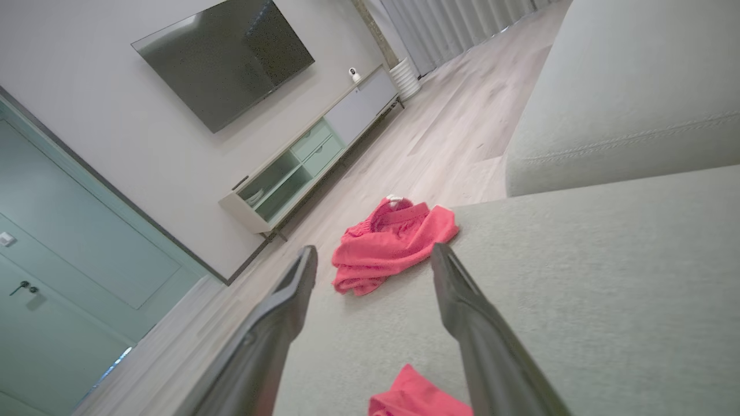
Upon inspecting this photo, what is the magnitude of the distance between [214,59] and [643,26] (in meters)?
2.516

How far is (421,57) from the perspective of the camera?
3662 mm

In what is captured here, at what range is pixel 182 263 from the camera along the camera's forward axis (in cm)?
285.7

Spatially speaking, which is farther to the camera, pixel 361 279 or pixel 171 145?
pixel 171 145

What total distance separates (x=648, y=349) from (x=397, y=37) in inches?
167.67

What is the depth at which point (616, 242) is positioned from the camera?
22.7 cm

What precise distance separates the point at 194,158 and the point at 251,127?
523 mm

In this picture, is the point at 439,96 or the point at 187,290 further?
the point at 187,290

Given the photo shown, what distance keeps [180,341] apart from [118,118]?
1542 mm

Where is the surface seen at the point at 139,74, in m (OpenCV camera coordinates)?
(-1.577, -1.074, 1.872)

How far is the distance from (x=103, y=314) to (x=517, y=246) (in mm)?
3413

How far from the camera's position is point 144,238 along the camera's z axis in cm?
267.6

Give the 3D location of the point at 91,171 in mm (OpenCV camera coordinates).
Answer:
(-1731, -375, 1699)

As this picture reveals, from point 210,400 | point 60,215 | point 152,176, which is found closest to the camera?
point 210,400

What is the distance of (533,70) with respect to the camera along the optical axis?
5.362ft

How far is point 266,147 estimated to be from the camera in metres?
2.430

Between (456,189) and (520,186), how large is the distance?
718mm

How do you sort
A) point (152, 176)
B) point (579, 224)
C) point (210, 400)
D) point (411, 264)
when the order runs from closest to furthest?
point (210, 400), point (579, 224), point (411, 264), point (152, 176)

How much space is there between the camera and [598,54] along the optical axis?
0.509 m

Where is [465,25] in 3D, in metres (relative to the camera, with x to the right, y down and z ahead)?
(1.069, -2.318, 3.143)

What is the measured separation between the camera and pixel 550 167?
44.1cm

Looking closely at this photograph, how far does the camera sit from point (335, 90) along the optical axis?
2.903 meters

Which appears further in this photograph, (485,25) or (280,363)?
(485,25)
